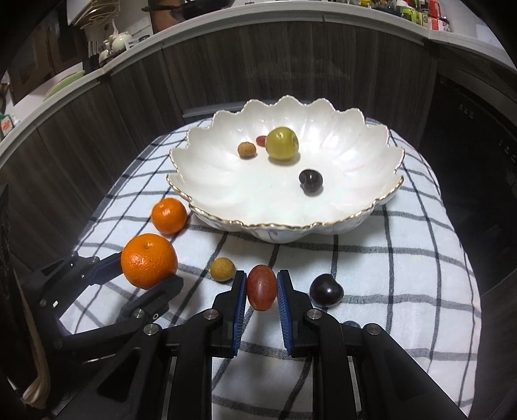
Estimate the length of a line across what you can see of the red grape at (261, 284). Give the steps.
Physical span ≈ 2.8 cm
Edge pixels: (261, 264), (261, 311)
Apparent span = 311 − 264 = 47 px
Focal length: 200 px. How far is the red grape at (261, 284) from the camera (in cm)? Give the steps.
Depth = focal length × physical span ÷ apparent span = 200 × 2.8 ÷ 47 = 11.9 cm
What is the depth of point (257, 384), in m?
0.117
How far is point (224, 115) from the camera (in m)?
0.292
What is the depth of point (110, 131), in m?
0.692
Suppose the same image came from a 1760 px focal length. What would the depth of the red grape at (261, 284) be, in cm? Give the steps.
Depth = focal length × physical span ÷ apparent span = 1760 × 2.8 ÷ 47 = 104.9 cm
